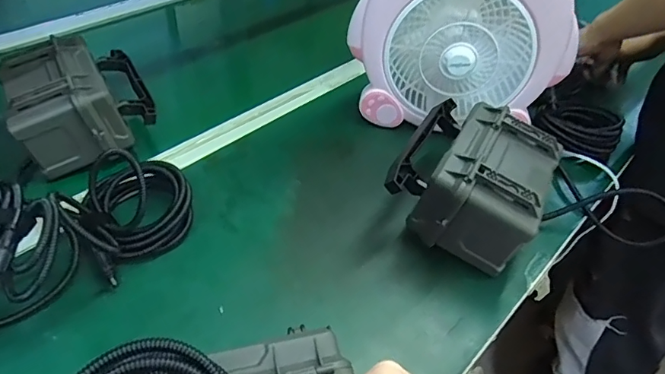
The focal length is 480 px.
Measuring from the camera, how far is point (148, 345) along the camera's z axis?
0.28 metres

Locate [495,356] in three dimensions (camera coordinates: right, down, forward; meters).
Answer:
(0.429, 0.447, 1.270)

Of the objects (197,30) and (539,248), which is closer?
(539,248)

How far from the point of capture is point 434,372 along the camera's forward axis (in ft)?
1.42

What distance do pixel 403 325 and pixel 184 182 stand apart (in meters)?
0.28

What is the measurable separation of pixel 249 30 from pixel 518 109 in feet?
2.29

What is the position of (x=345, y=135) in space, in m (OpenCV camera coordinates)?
(0.019, -0.072, 0.673)

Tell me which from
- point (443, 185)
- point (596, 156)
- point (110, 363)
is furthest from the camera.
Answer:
point (596, 156)

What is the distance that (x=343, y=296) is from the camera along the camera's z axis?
1.606 feet

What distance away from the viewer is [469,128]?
0.53 meters

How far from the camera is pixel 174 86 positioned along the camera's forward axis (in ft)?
3.70

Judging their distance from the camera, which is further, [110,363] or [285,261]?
[285,261]

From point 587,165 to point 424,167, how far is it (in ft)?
0.70

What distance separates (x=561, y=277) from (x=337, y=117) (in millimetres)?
757

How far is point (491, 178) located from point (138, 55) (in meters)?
0.88

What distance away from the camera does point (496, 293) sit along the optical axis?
0.51m

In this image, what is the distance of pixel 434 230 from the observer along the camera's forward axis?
1.664ft

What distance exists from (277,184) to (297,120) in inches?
4.82

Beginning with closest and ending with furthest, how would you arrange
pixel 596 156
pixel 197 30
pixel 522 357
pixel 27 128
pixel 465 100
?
pixel 27 128, pixel 596 156, pixel 465 100, pixel 197 30, pixel 522 357

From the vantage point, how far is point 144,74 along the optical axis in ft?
3.56

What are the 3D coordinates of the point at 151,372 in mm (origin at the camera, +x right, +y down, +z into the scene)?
(-102, 104, 271)

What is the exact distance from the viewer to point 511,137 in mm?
525

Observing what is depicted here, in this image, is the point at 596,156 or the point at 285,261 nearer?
the point at 285,261
